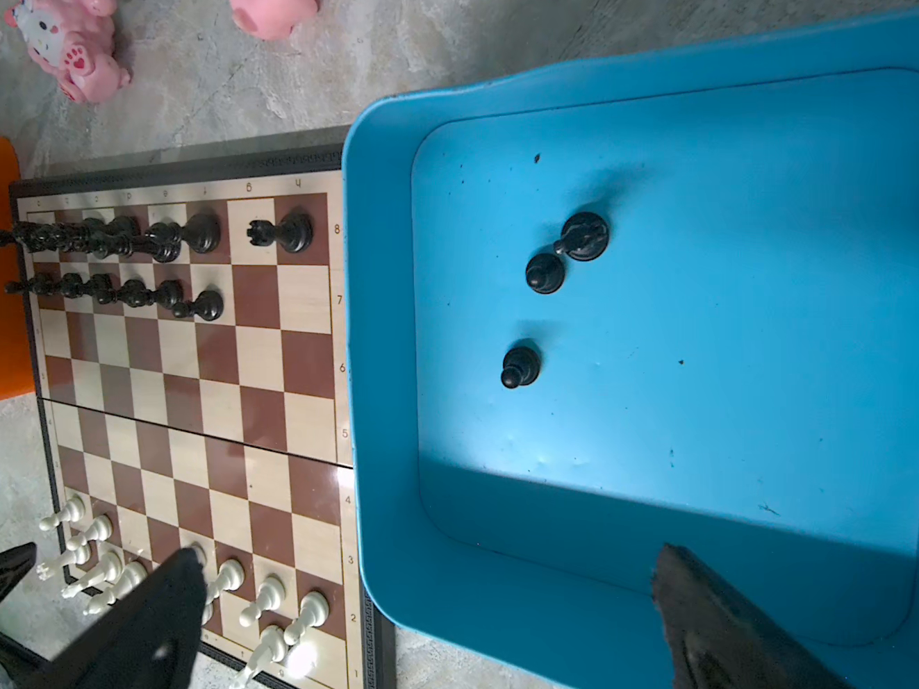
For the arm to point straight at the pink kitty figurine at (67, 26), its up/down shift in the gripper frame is 3.9 in up.
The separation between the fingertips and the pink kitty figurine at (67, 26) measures 12.3 in.
